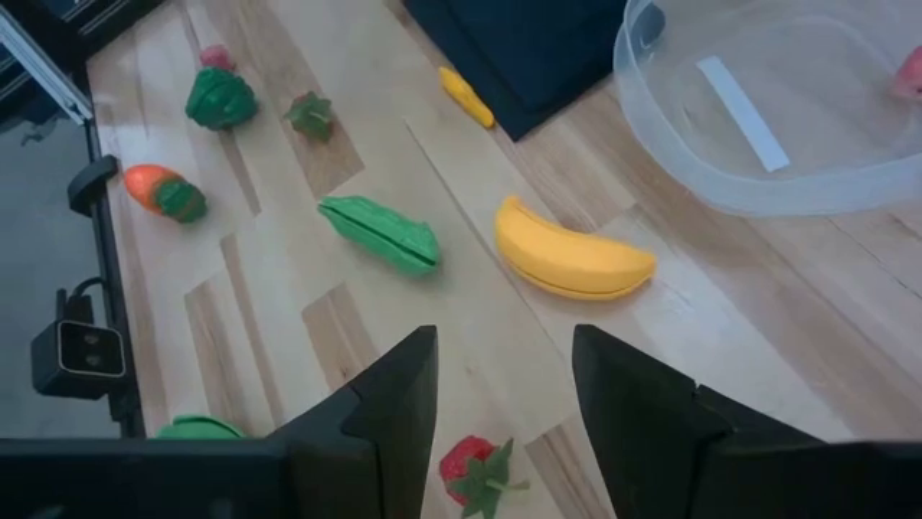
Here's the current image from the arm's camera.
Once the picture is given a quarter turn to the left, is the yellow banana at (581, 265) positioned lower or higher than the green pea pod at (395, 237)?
Higher.
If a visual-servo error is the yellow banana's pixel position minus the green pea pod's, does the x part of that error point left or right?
Right.
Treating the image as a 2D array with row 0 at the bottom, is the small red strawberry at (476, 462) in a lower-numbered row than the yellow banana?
Yes.
